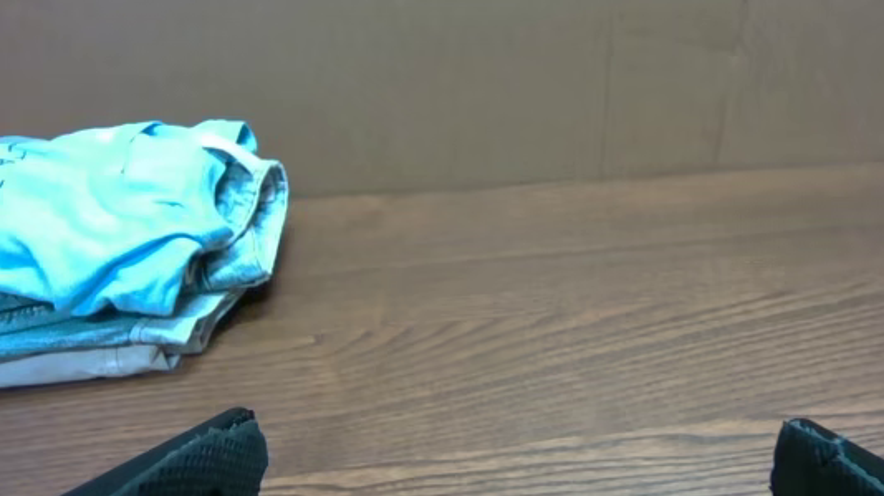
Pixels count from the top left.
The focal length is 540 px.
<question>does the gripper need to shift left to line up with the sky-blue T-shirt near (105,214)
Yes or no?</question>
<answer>Yes.</answer>
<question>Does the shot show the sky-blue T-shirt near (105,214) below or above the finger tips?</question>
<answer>The sky-blue T-shirt near (105,214) appears above the finger tips in the shot.</answer>
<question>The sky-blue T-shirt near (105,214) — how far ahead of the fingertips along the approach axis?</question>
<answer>The fingertips would come level with the sky-blue T-shirt near (105,214) after a forward move of 0.259 m.</answer>
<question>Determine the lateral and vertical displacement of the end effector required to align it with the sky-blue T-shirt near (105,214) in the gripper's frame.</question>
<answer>In gripper coordinates, pointing the fingers straight at the sky-blue T-shirt near (105,214) calls for a shift of 0.280 m to the left and 0.063 m down.</answer>
